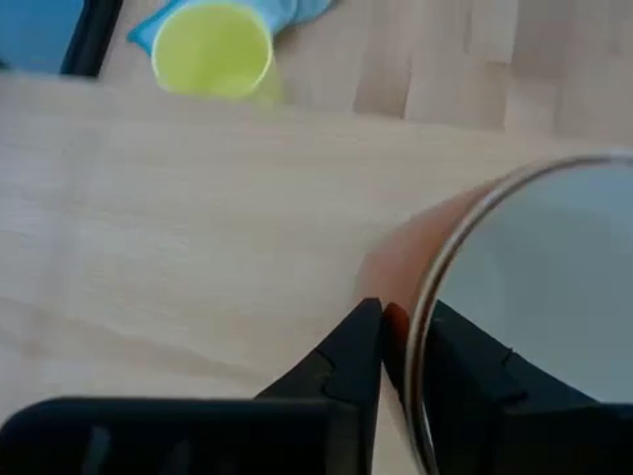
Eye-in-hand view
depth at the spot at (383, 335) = 90 mm
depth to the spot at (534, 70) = 393 mm
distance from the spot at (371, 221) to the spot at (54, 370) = 172 mm
